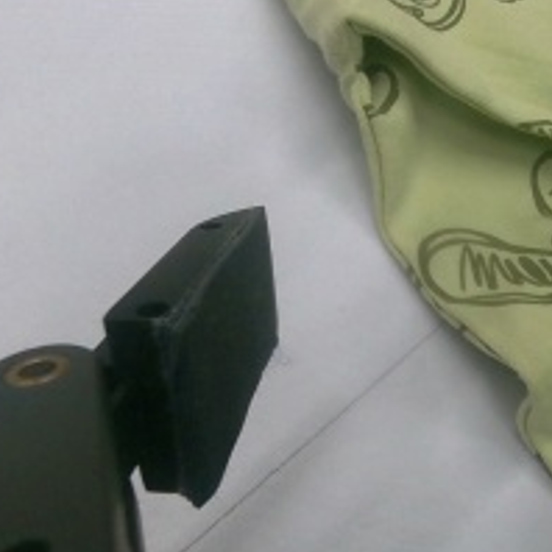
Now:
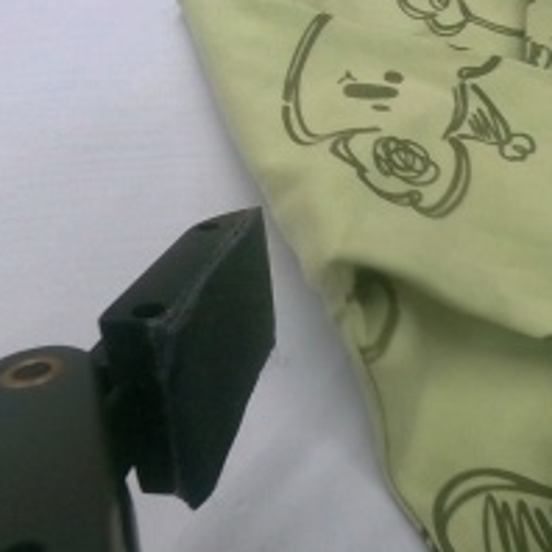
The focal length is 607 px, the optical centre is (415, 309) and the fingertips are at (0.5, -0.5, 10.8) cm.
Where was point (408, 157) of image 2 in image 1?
out of view
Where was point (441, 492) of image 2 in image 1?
[425, 239]
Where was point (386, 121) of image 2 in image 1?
out of view
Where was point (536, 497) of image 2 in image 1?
[507, 252]
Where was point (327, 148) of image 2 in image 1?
out of view
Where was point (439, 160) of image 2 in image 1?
out of view
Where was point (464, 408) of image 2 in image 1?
[450, 188]
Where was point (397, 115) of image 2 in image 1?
out of view
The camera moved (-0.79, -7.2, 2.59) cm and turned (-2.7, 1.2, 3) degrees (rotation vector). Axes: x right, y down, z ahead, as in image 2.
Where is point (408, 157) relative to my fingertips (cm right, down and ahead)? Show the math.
Match in image 1: out of view, so can't triangulate
Depth ≈ 16.0 cm
Right of the camera = (x - centre x) · depth / focal length = (408 - 415) · 16.0 / 607 = -0.2 cm
Down from the camera = (y - centre y) · depth / focal length = (157 - 309) · 16.0 / 607 = -4.0 cm
Offset = (right, down, depth) - fingertips = (-0.2, -4.0, 16.0) - (0.5, -0.5, 10.8) = (-0.7, -3.5, 5.2) cm
Would the fingertips close on that exact spot? no
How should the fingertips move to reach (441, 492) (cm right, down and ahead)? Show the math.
Match in image 1: (425, 239)
Lens distortion: small
Without the rotation = (425, 239) rotated by (2.7, -1.2, -3) degrees = (408, 210)
Shift in y = 210 - 492 = -282 px
Pixels from centre = 210 - 309 = -99 px
Depth = (focal length · move down - pixels from centre · move ahead) / shift = (607 · (-7.2) - (-99) · 2.59) / (-282) = (-4370.4 - (-256.41)) / (-282) = -4113.99 / (-282) = 14.6 cm
Right of the camera = (x - centre x) · depth / focal length = (441 - 415) · 14.6 / 607 = 0.6 cm
Down from the camera = (y - centre y) · depth / focal length = (492 - 309) · 14.6 / 607 = 4.4 cm
Offset = (right, down, depth) - fingertips = (0.6, 4.4, 14.6) - (0.5, -0.5, 10.8) = (0.1, 4.9, 3.8) cm
Would the fingertips close on that exact spot? no
